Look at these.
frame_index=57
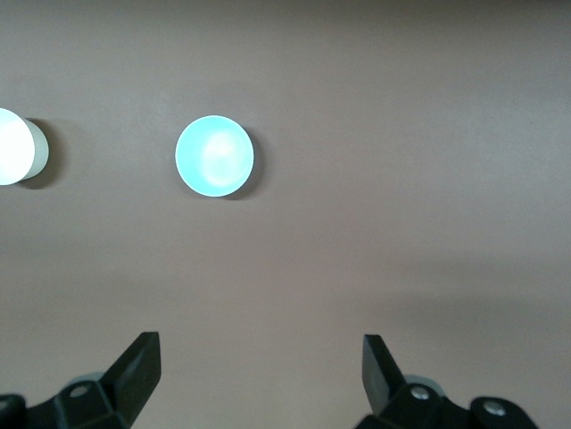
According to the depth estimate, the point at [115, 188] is 58 centimetres from the camera.
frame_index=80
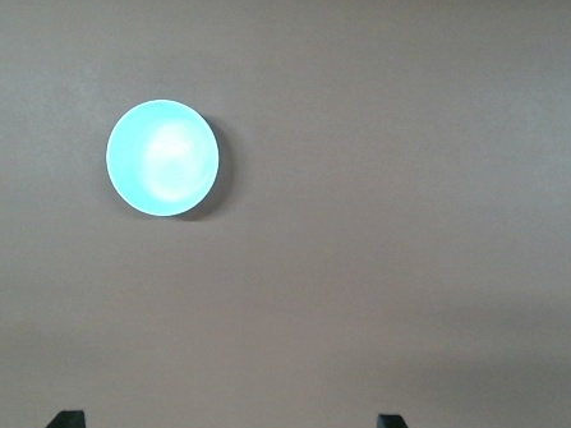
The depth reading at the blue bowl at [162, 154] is 56 centimetres.
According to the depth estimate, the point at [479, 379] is 56 centimetres from the camera.
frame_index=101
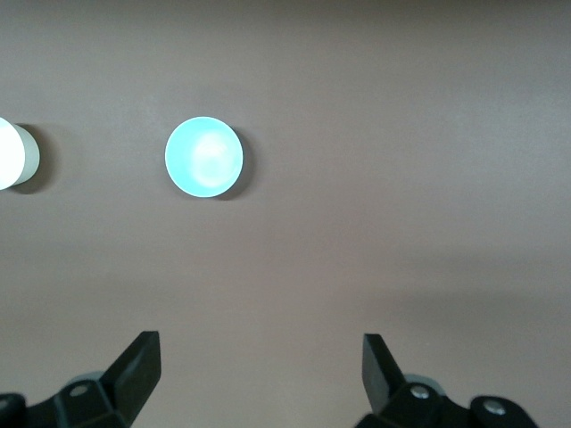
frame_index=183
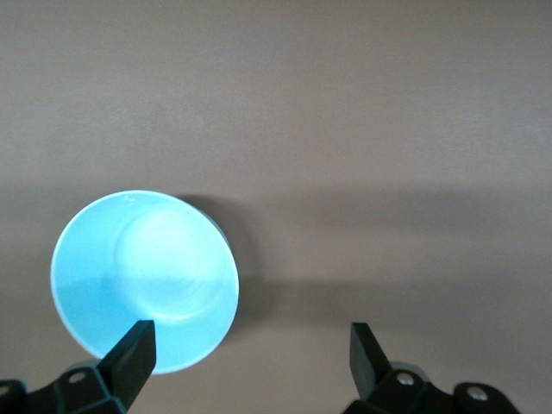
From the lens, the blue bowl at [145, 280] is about 25 centimetres away.
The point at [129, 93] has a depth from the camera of 24 centimetres.
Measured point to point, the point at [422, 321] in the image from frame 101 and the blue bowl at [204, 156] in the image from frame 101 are 45 centimetres apart.
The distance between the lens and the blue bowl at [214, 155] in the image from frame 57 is 56 centimetres.
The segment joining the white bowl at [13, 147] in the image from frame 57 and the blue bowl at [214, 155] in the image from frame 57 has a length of 32 centimetres.
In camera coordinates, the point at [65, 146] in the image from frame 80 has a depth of 57 centimetres.
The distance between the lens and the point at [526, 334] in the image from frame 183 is 25 centimetres.
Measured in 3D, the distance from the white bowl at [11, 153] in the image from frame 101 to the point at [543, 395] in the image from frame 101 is 94 centimetres.
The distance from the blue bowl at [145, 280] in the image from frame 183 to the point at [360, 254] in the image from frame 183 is 16 centimetres.
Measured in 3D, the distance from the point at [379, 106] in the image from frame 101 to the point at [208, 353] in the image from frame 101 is 50 centimetres.
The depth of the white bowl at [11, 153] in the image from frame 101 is 54 centimetres.
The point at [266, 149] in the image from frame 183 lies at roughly 24 centimetres from the camera.
